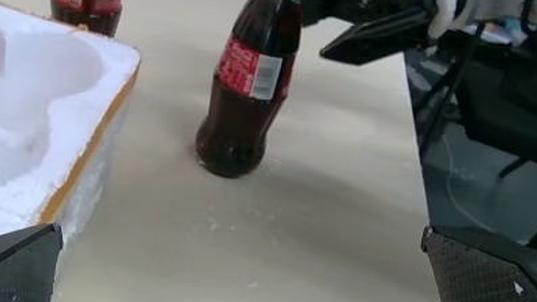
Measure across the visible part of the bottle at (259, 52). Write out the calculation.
Real size ≈ 4.6 cm
Endpoints: (229, 41), (292, 66)
Size in pixels = √((292 − 229)² + (66 − 41)²) = 68 px
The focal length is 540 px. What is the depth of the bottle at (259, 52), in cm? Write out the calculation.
Depth = focal length × real size ÷ size in pixels = 540 × 4.6 ÷ 68 = 36.5 cm
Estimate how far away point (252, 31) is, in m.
0.352
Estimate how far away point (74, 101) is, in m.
0.282
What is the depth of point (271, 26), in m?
0.345
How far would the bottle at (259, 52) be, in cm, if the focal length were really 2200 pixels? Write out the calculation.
Depth = focal length × real size ÷ size in pixels = 2200 × 4.6 ÷ 68 = 148.8 cm
